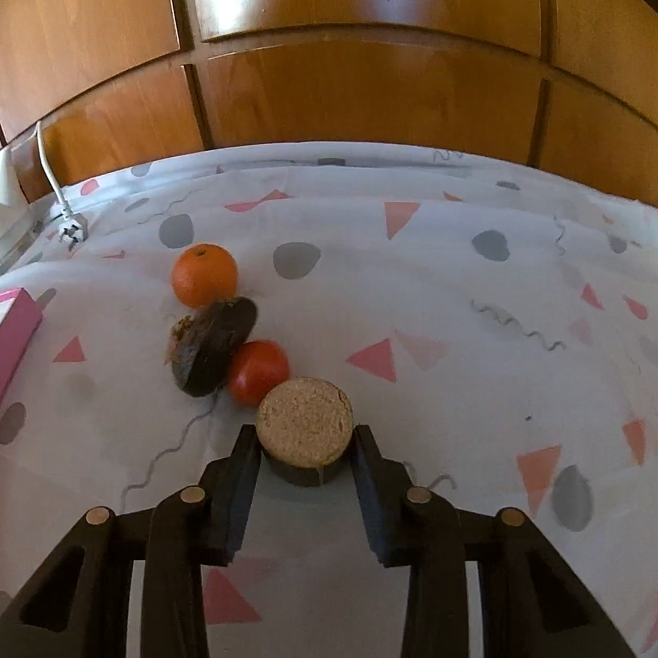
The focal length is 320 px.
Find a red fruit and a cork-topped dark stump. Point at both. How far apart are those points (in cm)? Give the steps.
Red fruit: at (259, 371), depth ≈ 12.6 cm
Cork-topped dark stump: at (304, 431), depth ≈ 10.6 cm
Difference across the image ≈ 2.6 cm
Depth difference = 12.6 − 10.6 = 2.0 cm
Straight-line distance = √(difference across the image² + depth difference²) = √(2.6² + 2.0²) = 3.3 cm
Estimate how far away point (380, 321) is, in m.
0.165
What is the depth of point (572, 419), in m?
0.116
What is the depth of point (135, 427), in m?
0.135
